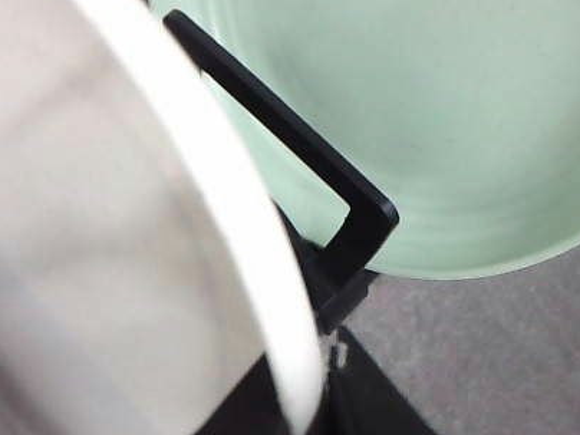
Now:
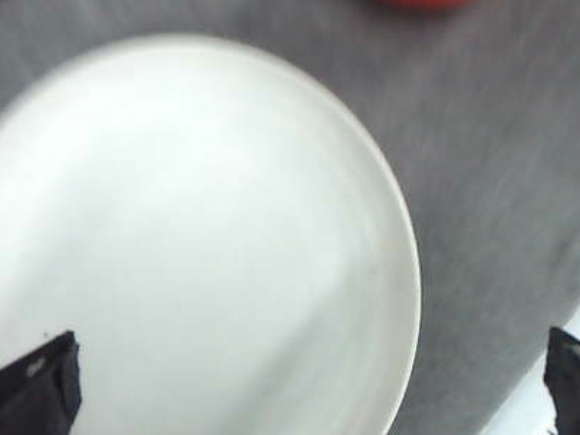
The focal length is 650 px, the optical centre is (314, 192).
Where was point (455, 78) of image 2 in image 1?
out of view
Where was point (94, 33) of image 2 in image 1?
out of view
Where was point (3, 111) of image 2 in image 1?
out of view
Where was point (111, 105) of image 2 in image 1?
out of view
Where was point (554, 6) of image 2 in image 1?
out of view
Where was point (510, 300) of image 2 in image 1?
out of view
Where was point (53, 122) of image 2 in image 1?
out of view
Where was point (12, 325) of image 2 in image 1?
out of view
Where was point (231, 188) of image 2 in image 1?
out of view
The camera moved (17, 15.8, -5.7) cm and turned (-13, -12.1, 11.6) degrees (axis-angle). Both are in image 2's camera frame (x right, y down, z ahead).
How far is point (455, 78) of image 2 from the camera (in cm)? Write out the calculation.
Same point in image 1: out of view, so can't triangulate
Depth by eye ≈ 28.0 cm
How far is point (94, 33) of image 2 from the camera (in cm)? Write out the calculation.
Same point in image 1: out of view, so can't triangulate
Depth by eye ≈ 31.1 cm
